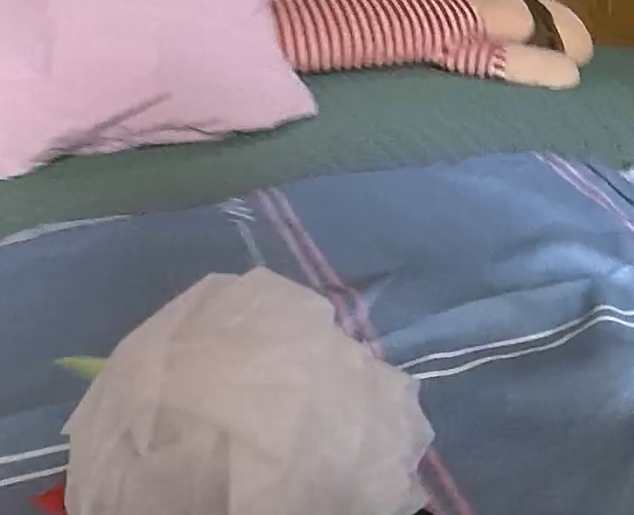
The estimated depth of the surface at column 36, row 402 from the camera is thirty centimetres.
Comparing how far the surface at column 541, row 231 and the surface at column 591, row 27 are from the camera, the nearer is the surface at column 541, row 231.
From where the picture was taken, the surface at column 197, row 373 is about nine centimetres away.
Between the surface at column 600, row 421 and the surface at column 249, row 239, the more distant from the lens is the surface at column 249, row 239.
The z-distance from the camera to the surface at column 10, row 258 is forty-three centimetres.
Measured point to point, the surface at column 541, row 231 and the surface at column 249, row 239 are twenty-six centimetres apart.
